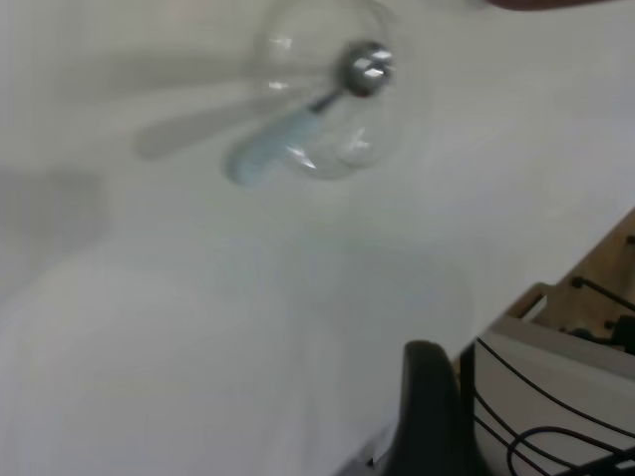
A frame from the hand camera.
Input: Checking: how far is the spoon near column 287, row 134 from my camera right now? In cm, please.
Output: 28.6 cm
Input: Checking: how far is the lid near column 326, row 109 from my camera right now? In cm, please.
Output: 30.2 cm
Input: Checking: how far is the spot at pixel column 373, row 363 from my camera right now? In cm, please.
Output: 38.7 cm
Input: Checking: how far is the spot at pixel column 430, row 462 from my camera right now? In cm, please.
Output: 8.3 cm
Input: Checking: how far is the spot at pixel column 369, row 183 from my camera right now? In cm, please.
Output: 34.1 cm
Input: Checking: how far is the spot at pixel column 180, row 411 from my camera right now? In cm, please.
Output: 27.6 cm
